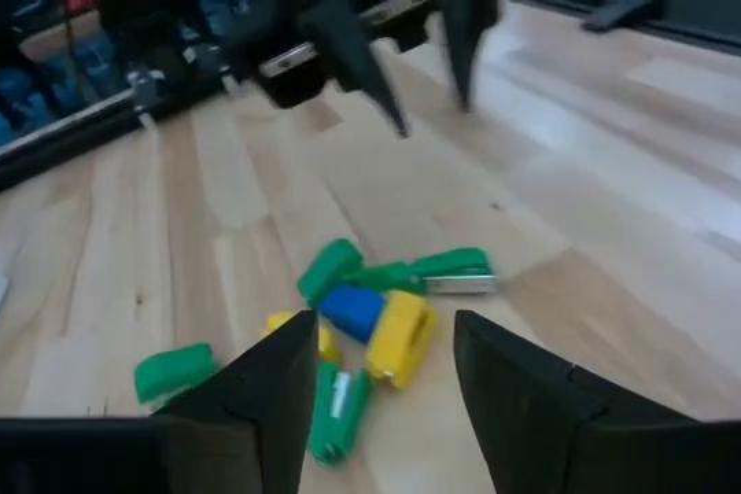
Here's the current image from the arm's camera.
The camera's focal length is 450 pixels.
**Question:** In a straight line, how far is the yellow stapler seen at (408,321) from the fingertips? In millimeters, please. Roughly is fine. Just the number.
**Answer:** 84

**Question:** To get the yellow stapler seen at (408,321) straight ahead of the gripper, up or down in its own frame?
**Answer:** down

